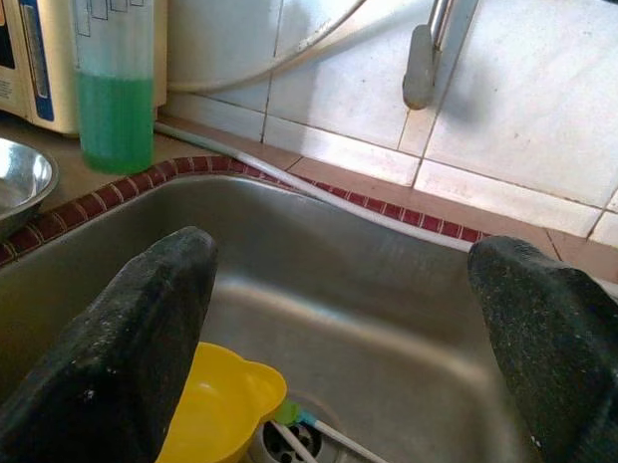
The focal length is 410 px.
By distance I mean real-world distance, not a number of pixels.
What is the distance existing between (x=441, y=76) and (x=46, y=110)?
371 mm

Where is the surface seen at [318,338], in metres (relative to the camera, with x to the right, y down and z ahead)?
(0.011, 0.114, 0.432)

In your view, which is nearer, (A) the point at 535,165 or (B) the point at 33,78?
(B) the point at 33,78

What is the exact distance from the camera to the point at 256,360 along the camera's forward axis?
390mm

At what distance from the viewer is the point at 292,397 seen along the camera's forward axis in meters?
0.366

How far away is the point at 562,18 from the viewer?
1.176 feet

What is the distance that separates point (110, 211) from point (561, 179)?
440 mm

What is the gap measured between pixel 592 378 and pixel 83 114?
36.8cm

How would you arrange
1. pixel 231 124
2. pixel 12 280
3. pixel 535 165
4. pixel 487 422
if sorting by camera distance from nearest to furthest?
pixel 12 280, pixel 487 422, pixel 535 165, pixel 231 124

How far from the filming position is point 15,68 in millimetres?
330

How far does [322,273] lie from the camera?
43.3 cm

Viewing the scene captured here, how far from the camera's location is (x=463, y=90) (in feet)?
1.333

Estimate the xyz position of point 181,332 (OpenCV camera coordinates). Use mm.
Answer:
(-24, 19, 76)

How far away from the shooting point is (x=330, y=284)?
17.14 inches

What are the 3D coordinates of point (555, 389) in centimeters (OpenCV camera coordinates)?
(4.2, 2.7, 6.9)

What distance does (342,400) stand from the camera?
0.375 m

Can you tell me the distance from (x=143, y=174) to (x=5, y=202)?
110mm

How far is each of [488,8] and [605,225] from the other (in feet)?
0.847

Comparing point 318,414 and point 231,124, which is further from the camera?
point 231,124

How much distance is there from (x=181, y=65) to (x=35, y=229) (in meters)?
0.297

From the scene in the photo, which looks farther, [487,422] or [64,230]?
[487,422]

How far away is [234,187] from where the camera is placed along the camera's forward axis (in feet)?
1.361

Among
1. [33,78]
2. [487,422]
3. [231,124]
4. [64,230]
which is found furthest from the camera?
[231,124]
